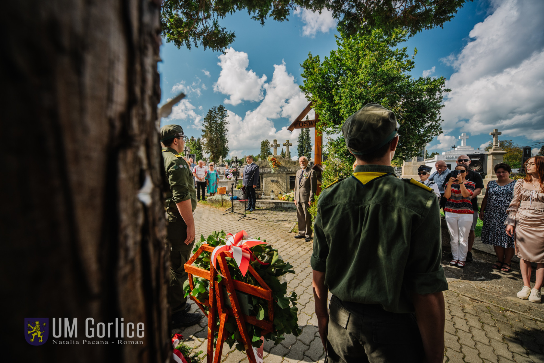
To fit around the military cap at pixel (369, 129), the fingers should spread 22 cm.
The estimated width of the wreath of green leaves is 70 cm.
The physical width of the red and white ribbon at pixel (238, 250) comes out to 28 cm.
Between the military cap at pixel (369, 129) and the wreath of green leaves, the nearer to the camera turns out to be the military cap.
